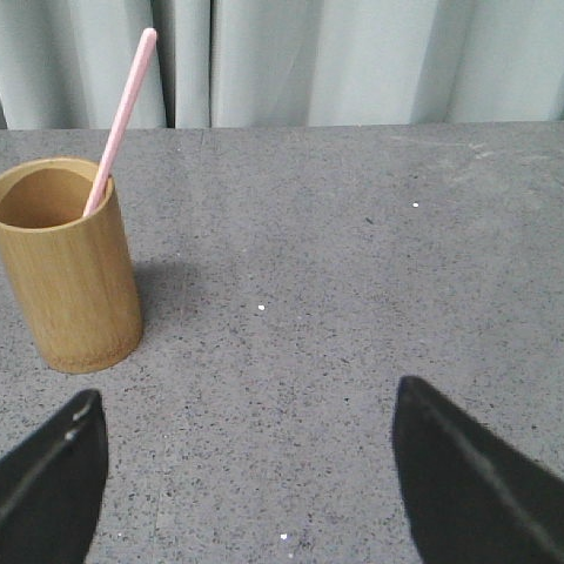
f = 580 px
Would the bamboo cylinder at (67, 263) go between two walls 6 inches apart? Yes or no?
Yes.
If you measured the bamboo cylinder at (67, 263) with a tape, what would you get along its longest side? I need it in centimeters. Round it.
~15 centimeters.
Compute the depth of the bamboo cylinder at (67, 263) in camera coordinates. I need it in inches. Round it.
~13 inches.
